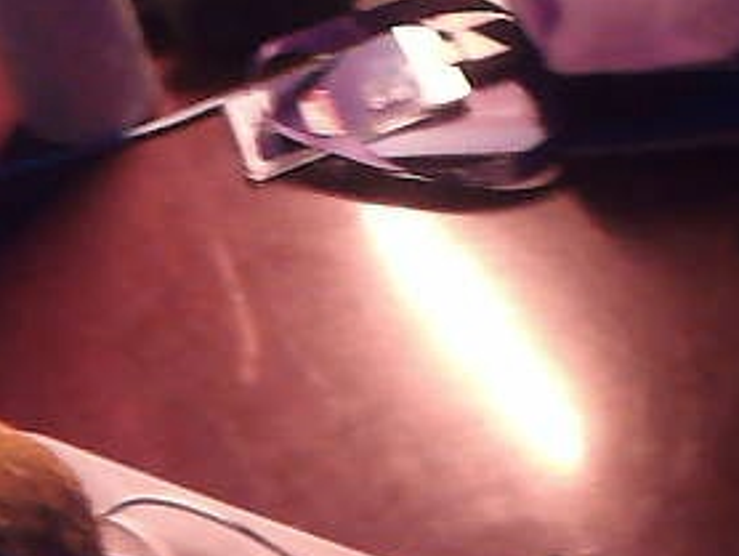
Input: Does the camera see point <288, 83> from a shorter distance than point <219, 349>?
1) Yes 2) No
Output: 2
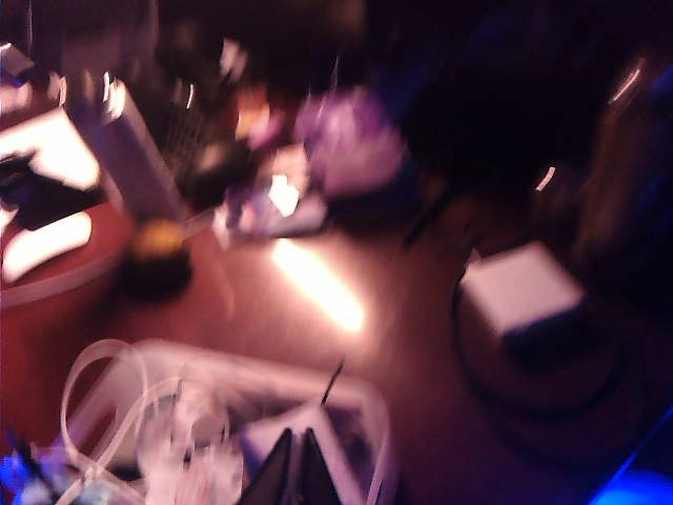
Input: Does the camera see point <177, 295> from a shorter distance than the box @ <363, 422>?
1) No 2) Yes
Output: 1
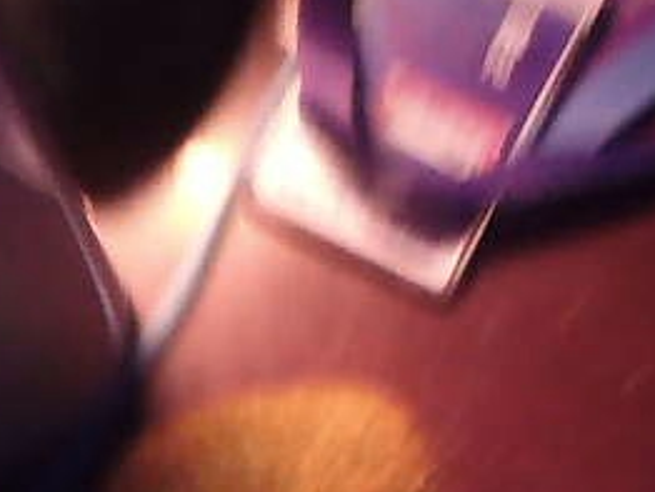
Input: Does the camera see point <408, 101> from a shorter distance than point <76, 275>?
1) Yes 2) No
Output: 2
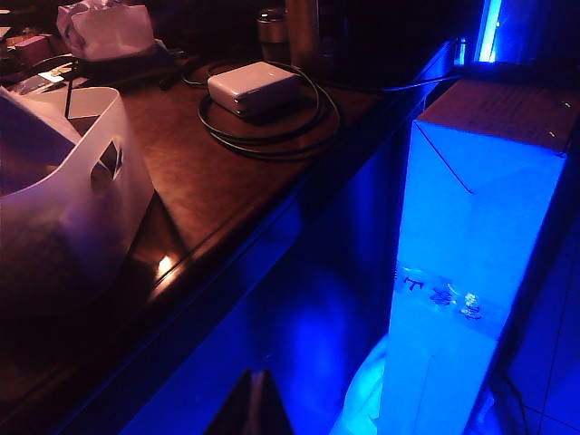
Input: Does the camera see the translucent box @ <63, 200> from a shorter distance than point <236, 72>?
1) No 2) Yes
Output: 2
